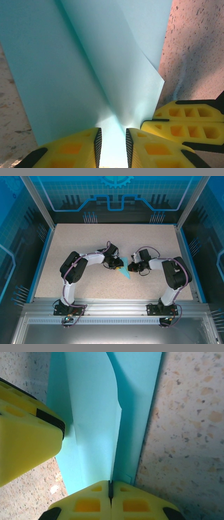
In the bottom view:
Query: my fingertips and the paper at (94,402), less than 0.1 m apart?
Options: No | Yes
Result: Yes
